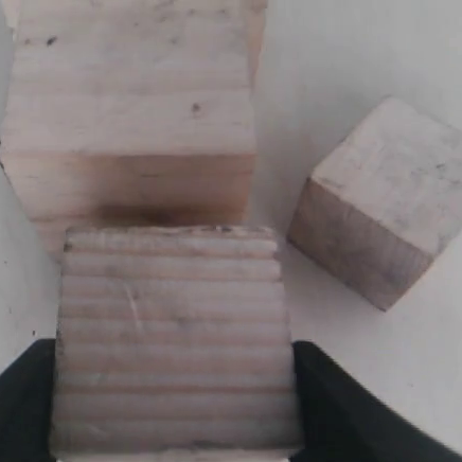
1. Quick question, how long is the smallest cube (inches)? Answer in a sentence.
The longest measurement of the smallest cube is around 2.1 inches.
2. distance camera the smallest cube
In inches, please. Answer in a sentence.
The distance from the camera to the smallest cube is 5.3 inches.
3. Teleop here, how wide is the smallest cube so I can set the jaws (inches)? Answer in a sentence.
From the image, the width of the smallest cube is estimated at 1.4 inches.
